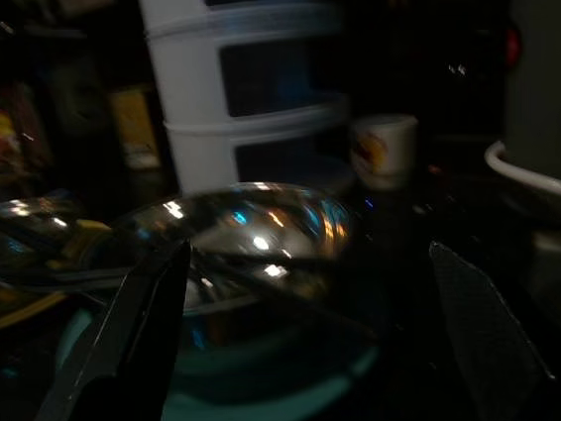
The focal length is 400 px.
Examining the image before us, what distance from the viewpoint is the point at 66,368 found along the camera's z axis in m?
0.067

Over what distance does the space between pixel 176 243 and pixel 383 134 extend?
0.411 m

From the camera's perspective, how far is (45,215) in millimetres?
397

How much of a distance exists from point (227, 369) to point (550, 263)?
30.8 centimetres

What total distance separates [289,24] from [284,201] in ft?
0.667

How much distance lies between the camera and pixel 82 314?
314 mm

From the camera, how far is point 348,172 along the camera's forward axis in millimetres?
520

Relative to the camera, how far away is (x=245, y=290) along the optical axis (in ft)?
0.648

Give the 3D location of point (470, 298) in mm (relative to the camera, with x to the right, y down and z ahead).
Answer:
(42, 19, 89)

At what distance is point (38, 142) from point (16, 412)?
543mm

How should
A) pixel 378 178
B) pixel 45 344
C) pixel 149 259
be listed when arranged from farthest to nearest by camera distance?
pixel 378 178 → pixel 45 344 → pixel 149 259

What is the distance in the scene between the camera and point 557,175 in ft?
1.172

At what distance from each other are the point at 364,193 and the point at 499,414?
42.7 centimetres

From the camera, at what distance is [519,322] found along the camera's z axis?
73 mm

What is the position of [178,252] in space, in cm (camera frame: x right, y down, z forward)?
(-2.5, 1.0, 9.9)

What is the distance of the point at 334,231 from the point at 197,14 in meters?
0.270

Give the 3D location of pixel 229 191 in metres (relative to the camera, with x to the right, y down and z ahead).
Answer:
(-0.039, -0.015, 0.308)

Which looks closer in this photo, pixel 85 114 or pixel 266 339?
pixel 266 339

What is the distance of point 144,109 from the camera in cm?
71.5

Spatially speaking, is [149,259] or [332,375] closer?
[149,259]

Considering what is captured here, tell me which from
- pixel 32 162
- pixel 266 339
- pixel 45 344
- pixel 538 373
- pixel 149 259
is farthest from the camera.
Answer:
pixel 32 162

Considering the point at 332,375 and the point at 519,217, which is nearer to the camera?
the point at 332,375

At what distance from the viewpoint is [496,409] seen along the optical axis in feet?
0.256
